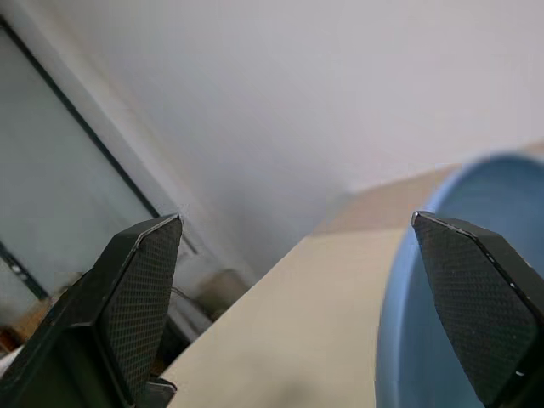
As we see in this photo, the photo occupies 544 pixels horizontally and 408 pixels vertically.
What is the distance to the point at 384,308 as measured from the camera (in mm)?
101

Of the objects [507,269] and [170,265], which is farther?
[170,265]

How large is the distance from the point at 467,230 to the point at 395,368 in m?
0.04

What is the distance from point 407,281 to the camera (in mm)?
102

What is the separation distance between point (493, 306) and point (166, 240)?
76 millimetres

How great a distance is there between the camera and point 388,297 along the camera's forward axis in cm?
10.0

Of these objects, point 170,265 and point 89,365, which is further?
point 170,265

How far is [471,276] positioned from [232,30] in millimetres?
912

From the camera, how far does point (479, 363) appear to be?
0.07 meters

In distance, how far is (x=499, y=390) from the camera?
66mm

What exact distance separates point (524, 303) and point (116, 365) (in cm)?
7.6

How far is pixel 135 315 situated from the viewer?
0.225 ft

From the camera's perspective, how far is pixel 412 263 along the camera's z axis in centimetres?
10.4

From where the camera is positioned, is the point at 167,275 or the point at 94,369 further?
the point at 167,275

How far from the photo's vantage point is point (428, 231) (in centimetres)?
9.5

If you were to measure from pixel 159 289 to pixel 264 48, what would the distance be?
843 mm

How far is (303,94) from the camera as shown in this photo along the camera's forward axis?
82.2cm

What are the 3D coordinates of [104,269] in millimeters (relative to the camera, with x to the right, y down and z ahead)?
(-32, 13, 66)

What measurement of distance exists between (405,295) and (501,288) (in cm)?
3.7

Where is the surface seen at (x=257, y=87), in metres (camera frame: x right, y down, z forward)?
(-0.024, -0.313, 0.909)

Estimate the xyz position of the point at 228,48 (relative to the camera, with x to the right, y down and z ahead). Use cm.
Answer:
(-10.4, -41.7, 89.5)
